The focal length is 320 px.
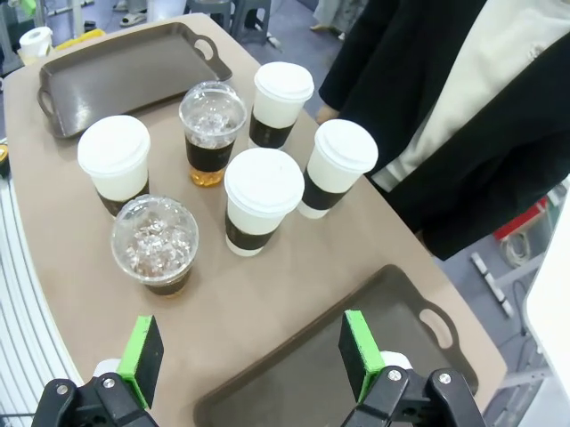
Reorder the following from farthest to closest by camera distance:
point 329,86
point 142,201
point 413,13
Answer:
point 329,86 > point 413,13 > point 142,201

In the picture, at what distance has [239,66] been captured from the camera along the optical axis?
2.269 feet

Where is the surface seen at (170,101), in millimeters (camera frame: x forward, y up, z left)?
(589, 239, 230)

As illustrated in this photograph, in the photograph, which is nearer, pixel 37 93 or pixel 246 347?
pixel 246 347

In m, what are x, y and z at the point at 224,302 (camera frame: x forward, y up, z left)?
(0.438, -0.113, 0.085)

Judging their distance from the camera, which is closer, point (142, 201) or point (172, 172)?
point (142, 201)

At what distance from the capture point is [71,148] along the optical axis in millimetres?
484

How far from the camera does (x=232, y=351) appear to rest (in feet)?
1.334

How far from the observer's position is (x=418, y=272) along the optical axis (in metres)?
0.541

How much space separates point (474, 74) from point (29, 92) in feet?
2.864

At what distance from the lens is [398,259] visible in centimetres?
54.4

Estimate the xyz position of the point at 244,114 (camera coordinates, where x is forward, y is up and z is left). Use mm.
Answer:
(404, 140, 53)

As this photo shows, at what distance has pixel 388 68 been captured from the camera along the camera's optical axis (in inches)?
20.15

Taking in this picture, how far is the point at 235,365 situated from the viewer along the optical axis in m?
0.399

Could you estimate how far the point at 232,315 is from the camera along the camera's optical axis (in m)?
0.430

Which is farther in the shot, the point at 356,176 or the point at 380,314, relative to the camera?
the point at 380,314

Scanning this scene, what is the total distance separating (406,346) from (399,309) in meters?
0.064

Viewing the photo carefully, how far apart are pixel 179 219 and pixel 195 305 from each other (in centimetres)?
17.2

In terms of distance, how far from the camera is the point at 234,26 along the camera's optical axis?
1.993m

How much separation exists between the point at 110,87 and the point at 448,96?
64.6 cm

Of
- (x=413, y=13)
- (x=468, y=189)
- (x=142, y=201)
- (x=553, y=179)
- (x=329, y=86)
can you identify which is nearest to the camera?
(x=142, y=201)

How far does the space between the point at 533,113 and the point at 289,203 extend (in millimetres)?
376

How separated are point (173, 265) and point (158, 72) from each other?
0.520 meters
